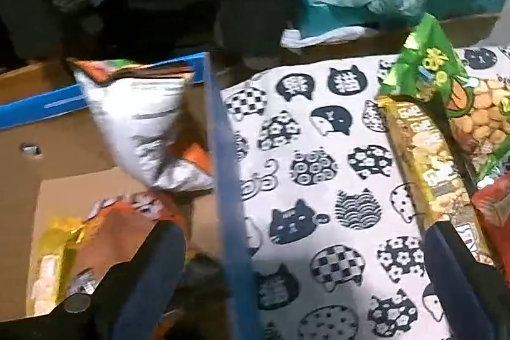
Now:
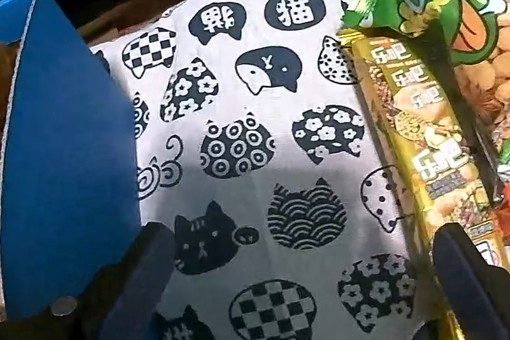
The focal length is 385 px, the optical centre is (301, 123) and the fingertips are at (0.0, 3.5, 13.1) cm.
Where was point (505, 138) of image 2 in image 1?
[481, 163]
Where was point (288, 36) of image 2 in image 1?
[343, 99]
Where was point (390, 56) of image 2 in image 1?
[410, 113]
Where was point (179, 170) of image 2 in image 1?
[275, 180]
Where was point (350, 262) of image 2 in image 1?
[384, 239]
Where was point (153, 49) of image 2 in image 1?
[249, 102]
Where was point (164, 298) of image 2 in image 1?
[263, 261]
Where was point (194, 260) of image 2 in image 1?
[287, 235]
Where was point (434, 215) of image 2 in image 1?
[436, 206]
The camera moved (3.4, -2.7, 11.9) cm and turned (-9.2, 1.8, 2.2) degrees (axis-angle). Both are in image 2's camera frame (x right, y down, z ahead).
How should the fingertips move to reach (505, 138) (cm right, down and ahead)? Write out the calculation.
In image 1: (481, 163)
Lens distortion: too large to triangulate
Estimated depth ≈ 17.9 cm
Right of the camera ≈ 10.6 cm
Down from the camera ≈ 0.8 cm
Offset = (right, down, depth) − fingertips = (10.6, 0.8, 17.9) − (0.0, 3.5, 13.1) = (10.6, -2.7, 4.8) cm
Between the fingers? no
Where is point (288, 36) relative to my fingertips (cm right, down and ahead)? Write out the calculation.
In image 1: (343, 99)
Lens distortion: small
With the camera's turn undone = (343, 99) rotated by (9.2, -1.8, -2.2) degrees = (329, 35)
Shift in x = 329 − 288 = 41 px
Pixels from centre = 329 − 301 = 28 px
Depth = (focal length × move right − pixels from centre × move ahead) ÷ shift = (385 × 3.4 − 28 × 11.9) ÷ 41 = (1309 − 333.2) ÷ 41 = 975.8 ÷ 41 = 23.8 cm
Right of the camera = (x − centre x) × depth ÷ focal length = (288 − 301) × 23.8 ÷ 385 = -0.8 cm
Down from the camera = (y − centre y) × depth ÷ focal length = (36 − 123) × 23.8 ÷ 385 = -5.4 cm
Offset = (right, down, depth) − fingertips = (-0.8, -5.4, 23.8) − (0.0, 3.5, 13.1) = (-0.8, -8.9, 10.7) cm
Between the fingers? no
